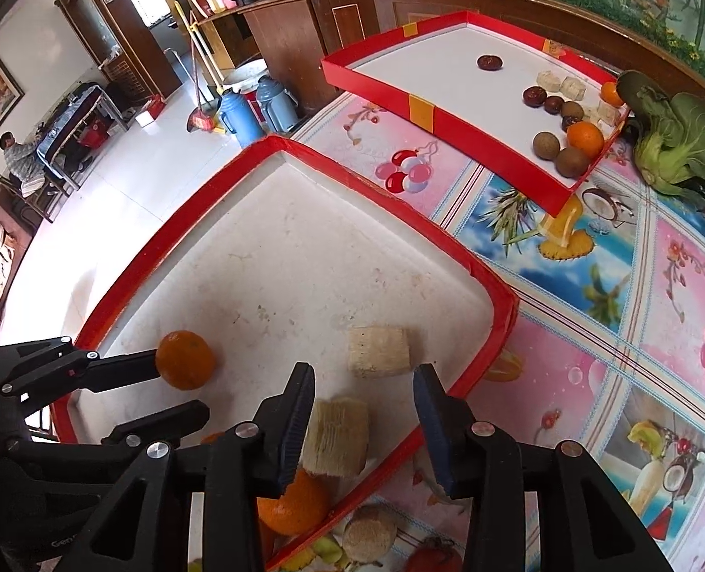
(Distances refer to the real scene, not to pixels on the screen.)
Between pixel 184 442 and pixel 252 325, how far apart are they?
9.0cm

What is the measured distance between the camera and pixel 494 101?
225mm

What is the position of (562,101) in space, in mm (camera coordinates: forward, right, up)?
(198, 192, 172)

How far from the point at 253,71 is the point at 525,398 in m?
1.830

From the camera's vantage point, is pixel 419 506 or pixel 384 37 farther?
pixel 384 37

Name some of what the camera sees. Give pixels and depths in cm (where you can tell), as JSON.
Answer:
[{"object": "table", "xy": [603, 307], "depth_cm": 14.5}, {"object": "leafy green vegetable", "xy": [675, 142]}, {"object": "tomato", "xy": [431, 565]}]

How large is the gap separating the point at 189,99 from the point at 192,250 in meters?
2.960

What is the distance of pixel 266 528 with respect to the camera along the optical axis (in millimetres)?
115

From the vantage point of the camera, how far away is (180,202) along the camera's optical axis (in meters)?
1.459

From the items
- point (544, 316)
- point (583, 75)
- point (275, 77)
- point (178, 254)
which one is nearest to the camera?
point (544, 316)

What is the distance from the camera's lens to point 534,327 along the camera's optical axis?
0.500ft

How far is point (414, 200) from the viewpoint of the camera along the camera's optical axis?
0.204 meters

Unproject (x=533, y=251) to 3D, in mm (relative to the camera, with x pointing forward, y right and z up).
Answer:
(171, 114, 23)

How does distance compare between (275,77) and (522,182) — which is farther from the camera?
(275,77)

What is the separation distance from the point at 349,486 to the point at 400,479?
0.089 feet

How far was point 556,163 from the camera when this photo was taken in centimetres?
18.0

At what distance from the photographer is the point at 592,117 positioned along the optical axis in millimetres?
192

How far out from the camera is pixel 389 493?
0.440ft
